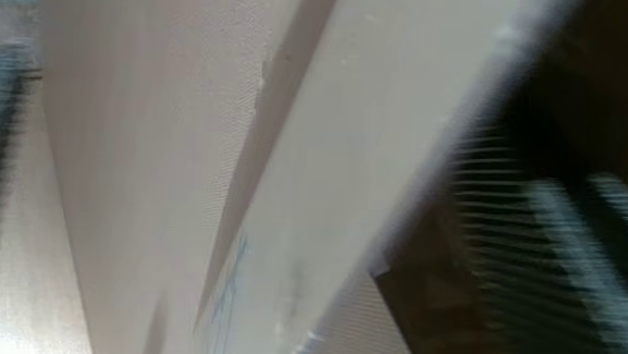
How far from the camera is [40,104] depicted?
1.239 meters

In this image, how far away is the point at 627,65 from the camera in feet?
0.342

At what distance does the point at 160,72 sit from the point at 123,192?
0.627 feet

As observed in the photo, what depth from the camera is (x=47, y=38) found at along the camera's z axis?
1.038 m

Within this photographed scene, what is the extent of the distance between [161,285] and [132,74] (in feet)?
0.485

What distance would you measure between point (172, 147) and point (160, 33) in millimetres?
66

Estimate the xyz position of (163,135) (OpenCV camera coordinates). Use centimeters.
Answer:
(-9.2, -2.5, 42.0)

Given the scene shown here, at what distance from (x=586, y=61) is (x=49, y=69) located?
1.062 meters

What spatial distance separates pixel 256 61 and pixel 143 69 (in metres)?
0.199

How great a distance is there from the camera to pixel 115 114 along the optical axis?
550 millimetres

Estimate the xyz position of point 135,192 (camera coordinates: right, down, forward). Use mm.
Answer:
(-137, 12, 526)

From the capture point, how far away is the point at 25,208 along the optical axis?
1.115 meters

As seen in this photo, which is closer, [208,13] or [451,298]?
[451,298]

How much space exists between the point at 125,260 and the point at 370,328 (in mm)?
437

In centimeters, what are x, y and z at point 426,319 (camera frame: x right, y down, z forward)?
(2.2, 2.9, 15.8)

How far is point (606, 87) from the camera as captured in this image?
106 mm

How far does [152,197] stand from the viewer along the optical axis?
0.471 meters

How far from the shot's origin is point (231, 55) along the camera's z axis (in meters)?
0.293

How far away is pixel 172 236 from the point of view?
434 mm
